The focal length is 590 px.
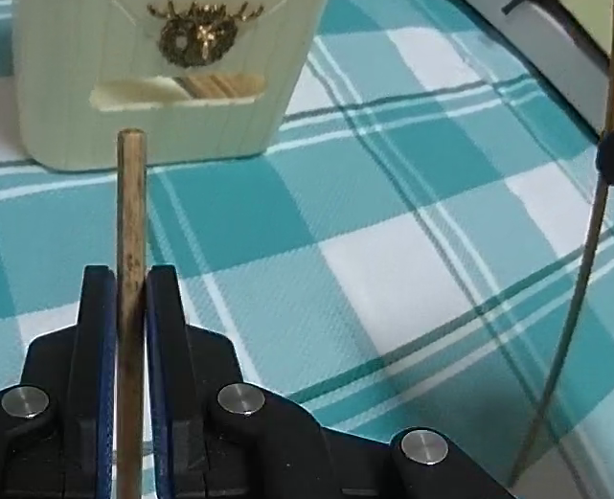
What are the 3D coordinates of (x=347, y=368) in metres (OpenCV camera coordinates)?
(0.022, 0.059, 0.295)

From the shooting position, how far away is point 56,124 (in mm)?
275

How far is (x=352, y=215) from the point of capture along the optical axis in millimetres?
358

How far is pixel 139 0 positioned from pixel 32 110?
8.8cm

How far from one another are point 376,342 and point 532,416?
0.353 ft

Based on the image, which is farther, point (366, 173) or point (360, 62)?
point (360, 62)

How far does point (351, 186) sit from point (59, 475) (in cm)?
31.6

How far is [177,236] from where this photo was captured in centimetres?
30.5

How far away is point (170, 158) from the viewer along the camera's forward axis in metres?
0.326

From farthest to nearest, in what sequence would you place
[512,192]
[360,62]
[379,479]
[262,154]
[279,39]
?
1. [360,62]
2. [512,192]
3. [262,154]
4. [279,39]
5. [379,479]

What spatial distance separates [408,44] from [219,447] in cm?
47.6

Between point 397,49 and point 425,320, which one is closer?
point 425,320

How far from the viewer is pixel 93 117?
27.7 cm

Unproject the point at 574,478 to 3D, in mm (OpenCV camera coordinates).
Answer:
(161, 134, 299)

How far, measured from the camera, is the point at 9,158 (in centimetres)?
29.5

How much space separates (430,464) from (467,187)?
1.160ft

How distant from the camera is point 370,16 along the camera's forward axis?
20.02 inches

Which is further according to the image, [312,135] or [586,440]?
[312,135]

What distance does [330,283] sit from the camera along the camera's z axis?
32.3 centimetres

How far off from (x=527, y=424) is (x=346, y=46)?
1.040 feet

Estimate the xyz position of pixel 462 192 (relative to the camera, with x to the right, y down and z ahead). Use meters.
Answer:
(0.110, -0.035, 0.405)

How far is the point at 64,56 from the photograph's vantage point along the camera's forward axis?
24.2 cm

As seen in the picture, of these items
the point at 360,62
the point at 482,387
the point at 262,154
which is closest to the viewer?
the point at 482,387
